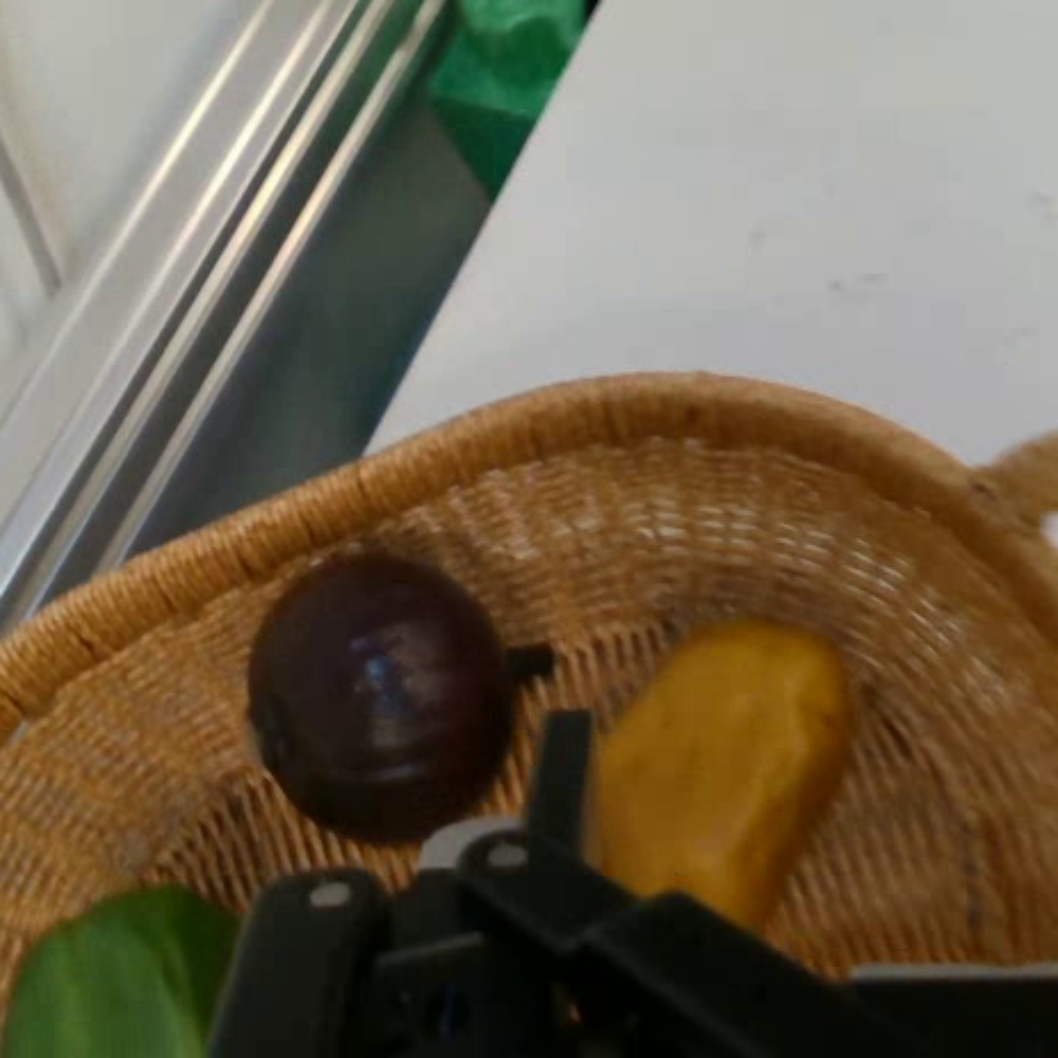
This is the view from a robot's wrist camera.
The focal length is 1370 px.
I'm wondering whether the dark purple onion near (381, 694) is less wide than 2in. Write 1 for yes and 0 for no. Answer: 0
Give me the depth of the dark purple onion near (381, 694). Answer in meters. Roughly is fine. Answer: It's 0.35m away.
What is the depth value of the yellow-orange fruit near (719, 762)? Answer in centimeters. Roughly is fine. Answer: It's 34cm away.
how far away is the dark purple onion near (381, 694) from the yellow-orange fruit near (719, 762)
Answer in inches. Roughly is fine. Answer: Best guess: 3in.
